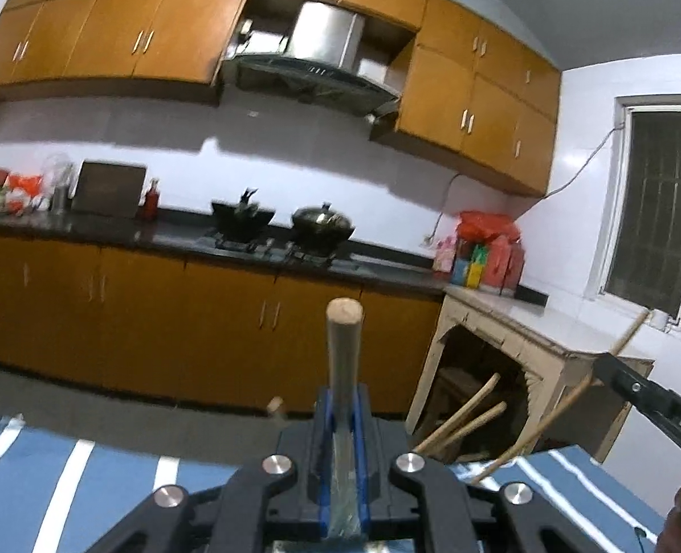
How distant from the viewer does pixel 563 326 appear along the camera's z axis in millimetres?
1257

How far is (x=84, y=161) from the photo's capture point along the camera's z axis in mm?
1522

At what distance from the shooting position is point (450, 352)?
1676 mm

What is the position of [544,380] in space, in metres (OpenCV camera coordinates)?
(0.652, 0.316, 0.942)

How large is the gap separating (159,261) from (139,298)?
183 millimetres

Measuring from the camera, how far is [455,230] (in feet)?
7.401

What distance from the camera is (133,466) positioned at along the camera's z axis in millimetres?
362

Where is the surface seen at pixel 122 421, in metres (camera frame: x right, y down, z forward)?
(-0.956, 0.605, 1.207)

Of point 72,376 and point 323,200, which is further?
point 323,200

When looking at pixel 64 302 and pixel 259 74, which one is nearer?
pixel 64 302

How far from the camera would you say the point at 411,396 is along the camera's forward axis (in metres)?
1.751

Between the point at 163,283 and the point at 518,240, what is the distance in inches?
81.43

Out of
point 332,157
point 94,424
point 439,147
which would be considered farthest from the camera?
point 332,157

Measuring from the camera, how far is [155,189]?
166.9cm

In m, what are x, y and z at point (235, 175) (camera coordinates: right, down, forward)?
(-0.578, -0.565, 1.823)

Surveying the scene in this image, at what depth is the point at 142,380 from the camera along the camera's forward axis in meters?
1.363

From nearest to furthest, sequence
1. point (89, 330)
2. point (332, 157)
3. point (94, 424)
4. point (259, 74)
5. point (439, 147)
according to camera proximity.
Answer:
point (94, 424) → point (89, 330) → point (259, 74) → point (439, 147) → point (332, 157)

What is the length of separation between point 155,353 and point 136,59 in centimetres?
139.4

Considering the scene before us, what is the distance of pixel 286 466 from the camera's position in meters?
0.071

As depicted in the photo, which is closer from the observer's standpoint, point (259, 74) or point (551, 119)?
point (259, 74)

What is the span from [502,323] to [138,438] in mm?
1522

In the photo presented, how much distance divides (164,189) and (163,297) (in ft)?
2.449

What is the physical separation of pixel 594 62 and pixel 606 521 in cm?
255.3
